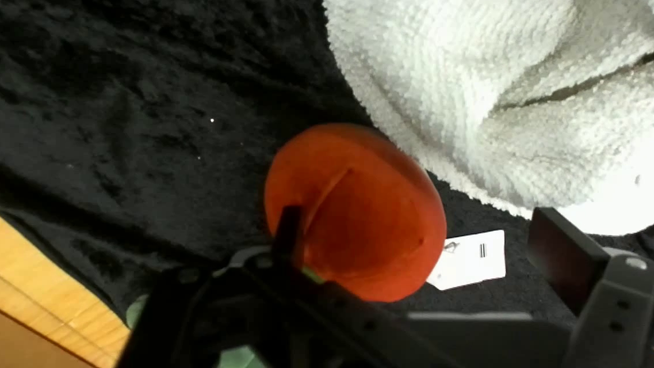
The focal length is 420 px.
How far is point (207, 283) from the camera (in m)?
0.10
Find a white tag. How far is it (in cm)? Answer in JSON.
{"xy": [470, 263], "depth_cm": 24.5}
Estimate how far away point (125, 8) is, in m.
0.18
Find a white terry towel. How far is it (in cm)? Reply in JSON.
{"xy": [493, 43], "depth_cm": 16.1}
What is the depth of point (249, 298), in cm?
10.9
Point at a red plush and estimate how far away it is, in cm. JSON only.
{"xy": [343, 174], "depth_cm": 16.1}
